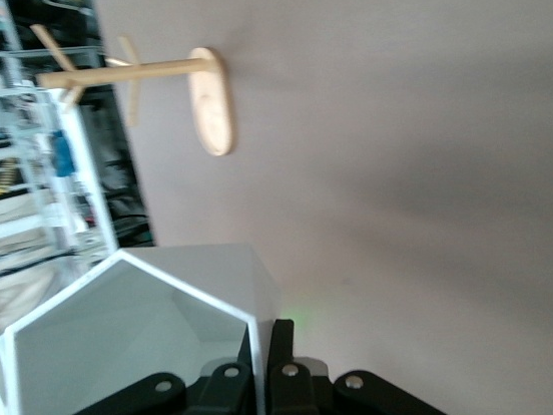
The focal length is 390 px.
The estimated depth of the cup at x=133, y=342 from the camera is eighteen centimetres.
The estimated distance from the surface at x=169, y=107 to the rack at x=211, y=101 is twenty-eight centimetres.
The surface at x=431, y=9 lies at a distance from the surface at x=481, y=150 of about fifteen centimetres.
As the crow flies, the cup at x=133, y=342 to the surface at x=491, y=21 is thirty-eight centimetres.
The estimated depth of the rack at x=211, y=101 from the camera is eighty-three centimetres.
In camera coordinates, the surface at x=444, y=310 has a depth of forty-nine centimetres.
